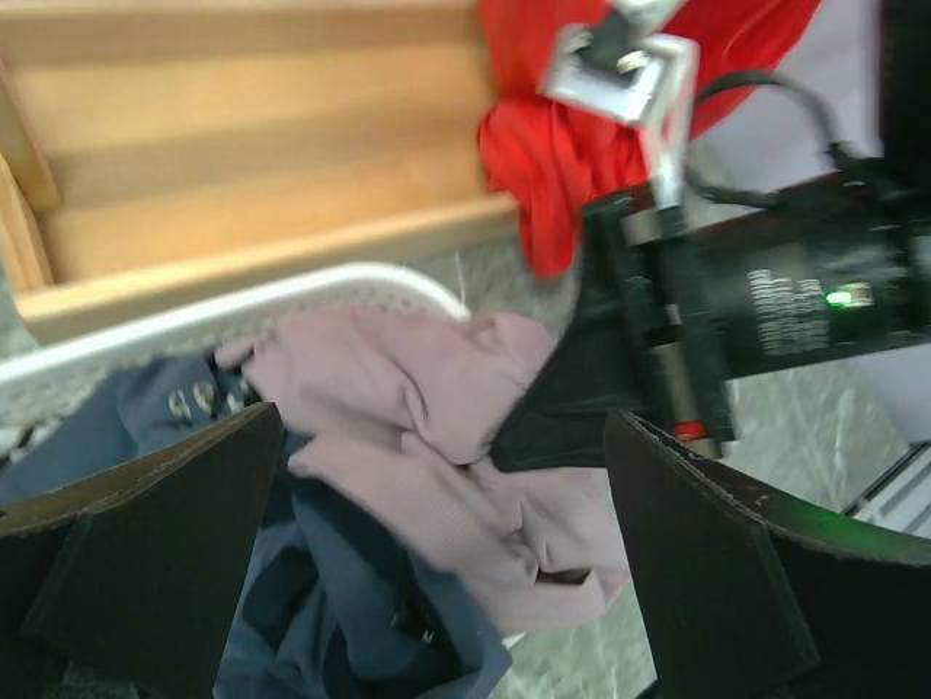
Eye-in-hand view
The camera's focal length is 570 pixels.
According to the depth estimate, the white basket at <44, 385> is eleven inches from the camera.
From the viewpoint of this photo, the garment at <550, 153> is eighteen inches away.
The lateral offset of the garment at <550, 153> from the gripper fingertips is three inches right.
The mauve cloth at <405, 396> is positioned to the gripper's left.
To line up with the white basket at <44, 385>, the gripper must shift left.
